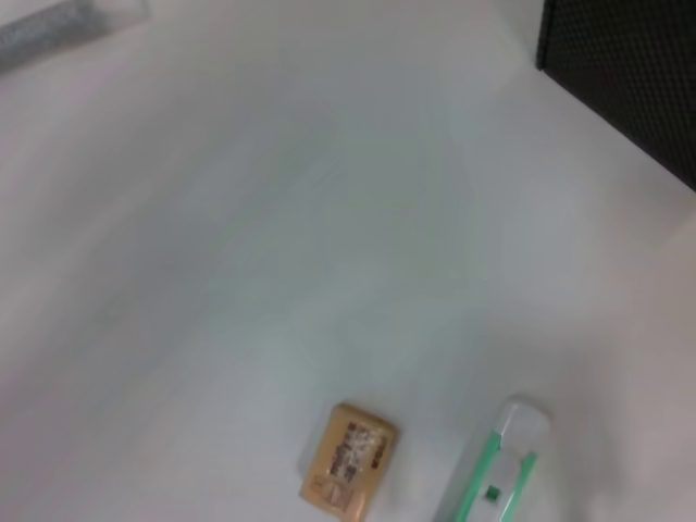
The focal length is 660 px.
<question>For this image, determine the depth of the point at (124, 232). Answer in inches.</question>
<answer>9.8 inches</answer>
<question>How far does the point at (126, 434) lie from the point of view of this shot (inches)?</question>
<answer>9.4 inches</answer>
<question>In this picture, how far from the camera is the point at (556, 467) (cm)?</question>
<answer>20.9 centimeters</answer>
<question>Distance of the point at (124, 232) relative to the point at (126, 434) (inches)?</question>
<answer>2.9 inches</answer>
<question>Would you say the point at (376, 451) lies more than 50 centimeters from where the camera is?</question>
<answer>No</answer>
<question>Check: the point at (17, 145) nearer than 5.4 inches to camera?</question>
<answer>No</answer>
